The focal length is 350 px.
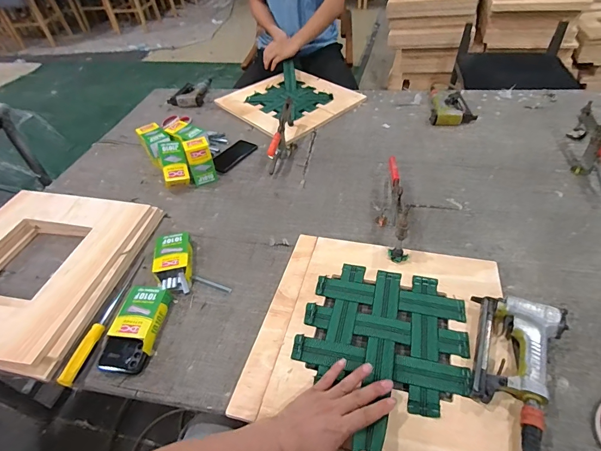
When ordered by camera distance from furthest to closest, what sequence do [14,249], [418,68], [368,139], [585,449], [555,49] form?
[418,68] → [555,49] → [368,139] → [14,249] → [585,449]

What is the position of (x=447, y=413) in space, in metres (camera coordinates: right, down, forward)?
(0.219, 0.279, 0.524)

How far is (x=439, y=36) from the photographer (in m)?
1.90

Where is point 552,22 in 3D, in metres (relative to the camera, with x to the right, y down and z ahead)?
(1.212, -0.979, 1.698)

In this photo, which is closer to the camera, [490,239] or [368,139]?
[490,239]

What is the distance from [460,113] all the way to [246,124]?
71.0 cm

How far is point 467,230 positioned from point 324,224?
328mm

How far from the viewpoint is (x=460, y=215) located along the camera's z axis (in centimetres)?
84.5

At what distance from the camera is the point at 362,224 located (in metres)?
0.85

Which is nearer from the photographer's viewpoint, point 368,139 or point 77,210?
point 77,210

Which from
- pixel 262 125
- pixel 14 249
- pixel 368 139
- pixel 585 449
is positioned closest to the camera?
pixel 585 449

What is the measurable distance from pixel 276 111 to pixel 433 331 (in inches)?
36.97

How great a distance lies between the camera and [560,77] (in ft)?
5.02

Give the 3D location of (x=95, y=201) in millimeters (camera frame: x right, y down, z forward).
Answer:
(-524, -61, 902)

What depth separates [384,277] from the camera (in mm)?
712

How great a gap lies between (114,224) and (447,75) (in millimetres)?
1882

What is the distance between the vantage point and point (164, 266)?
2.465ft

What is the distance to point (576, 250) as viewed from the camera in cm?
74.1

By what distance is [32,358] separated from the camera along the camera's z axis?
0.62 metres

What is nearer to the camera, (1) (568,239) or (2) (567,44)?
(1) (568,239)

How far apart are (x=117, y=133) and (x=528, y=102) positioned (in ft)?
4.80

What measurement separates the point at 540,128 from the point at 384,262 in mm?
744

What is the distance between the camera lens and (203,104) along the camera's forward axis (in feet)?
4.51
